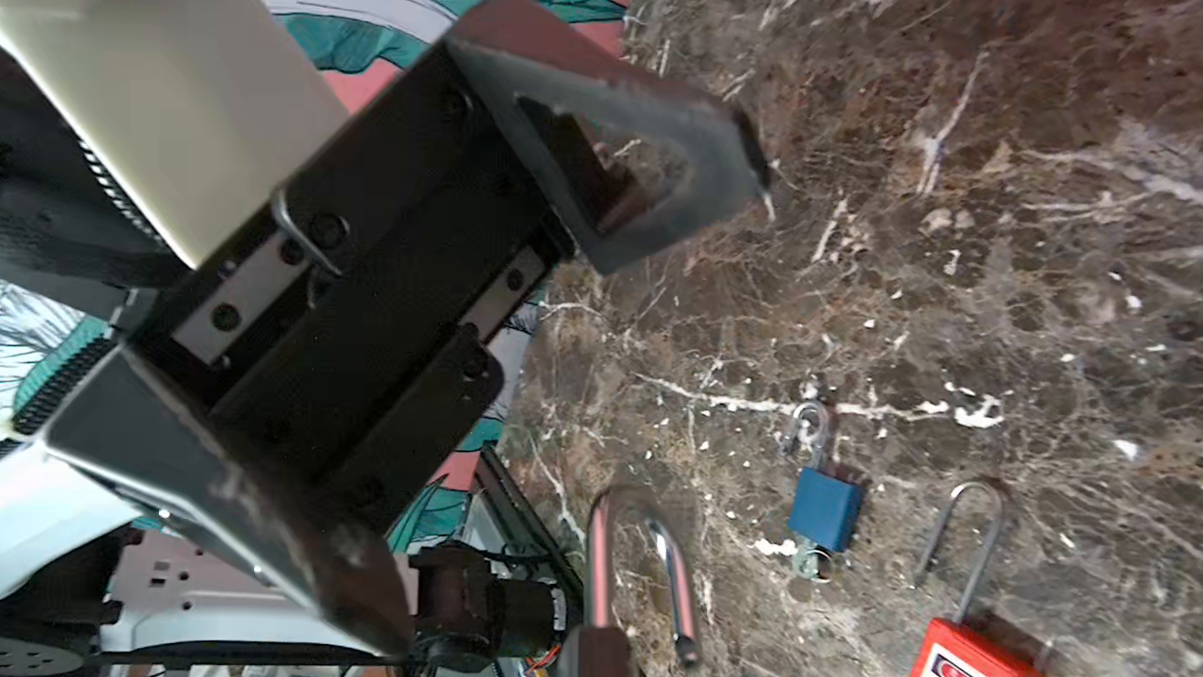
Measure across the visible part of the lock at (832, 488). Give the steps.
True size ~ 3.7 cm
Opposite edges: (794, 492), (862, 486)
Size in the image = sqrt((862 - 794)**2 + (492 - 486)**2) = 68 px
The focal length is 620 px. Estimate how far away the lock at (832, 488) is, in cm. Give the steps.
Distance = focal length * true size / size in the image = 620 * 3.7 / 68 = 33.7 cm
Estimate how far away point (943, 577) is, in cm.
28.5
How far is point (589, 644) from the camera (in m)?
0.09
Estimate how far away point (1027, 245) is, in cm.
28.1
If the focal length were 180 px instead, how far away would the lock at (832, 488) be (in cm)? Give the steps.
Distance = focal length * true size / size in the image = 180 * 3.7 / 68 = 9.8 cm
